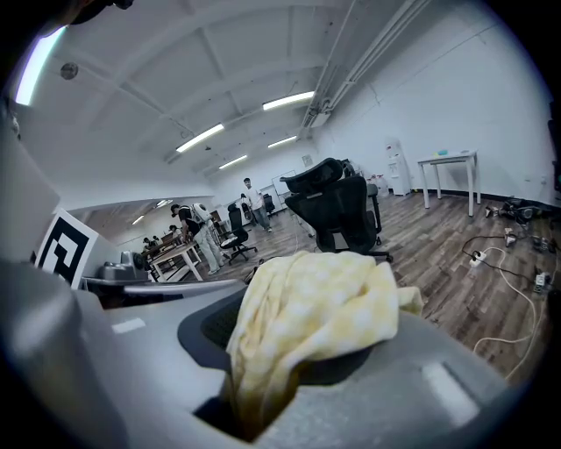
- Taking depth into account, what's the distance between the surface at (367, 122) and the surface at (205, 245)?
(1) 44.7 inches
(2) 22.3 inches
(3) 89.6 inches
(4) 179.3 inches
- 4
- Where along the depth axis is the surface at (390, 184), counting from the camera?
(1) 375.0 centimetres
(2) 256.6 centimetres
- 2
